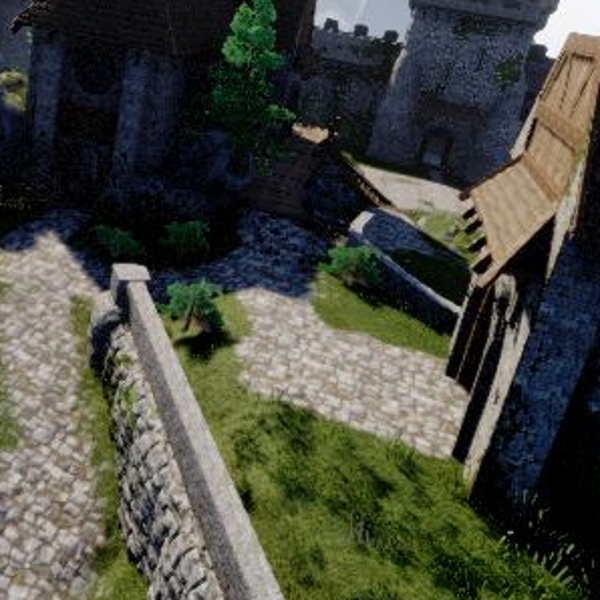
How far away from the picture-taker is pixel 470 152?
59503 mm

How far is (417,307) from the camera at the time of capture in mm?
22097

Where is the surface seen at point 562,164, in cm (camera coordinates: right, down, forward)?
(502, -277, 1327)

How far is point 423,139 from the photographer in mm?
60233

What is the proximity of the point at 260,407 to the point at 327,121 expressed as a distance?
5127 cm

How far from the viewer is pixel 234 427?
1523cm

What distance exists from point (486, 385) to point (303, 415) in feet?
13.0

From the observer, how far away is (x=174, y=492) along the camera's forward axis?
557 inches

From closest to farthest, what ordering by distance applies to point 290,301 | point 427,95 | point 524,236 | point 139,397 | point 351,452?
point 524,236
point 351,452
point 139,397
point 290,301
point 427,95

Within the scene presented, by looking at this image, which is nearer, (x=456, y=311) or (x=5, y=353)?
(x=5, y=353)

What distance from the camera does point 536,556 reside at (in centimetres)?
1283

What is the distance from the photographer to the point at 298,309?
2003cm

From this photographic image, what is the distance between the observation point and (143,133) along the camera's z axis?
81.3 ft

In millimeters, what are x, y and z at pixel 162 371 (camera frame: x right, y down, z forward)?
(-3371, 1624, 15702)

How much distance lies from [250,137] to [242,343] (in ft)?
40.0

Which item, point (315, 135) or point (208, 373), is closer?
point (208, 373)

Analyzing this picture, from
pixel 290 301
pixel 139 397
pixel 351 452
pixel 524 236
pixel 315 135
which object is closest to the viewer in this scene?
pixel 524 236

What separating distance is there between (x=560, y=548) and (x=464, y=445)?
7.94 feet

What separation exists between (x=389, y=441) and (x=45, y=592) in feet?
27.0

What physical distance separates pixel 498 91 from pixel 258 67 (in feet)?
124

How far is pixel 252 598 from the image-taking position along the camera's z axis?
36.7 ft

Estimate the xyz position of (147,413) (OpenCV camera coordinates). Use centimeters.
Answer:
(-376, 265, 1600)

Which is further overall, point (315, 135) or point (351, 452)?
point (315, 135)
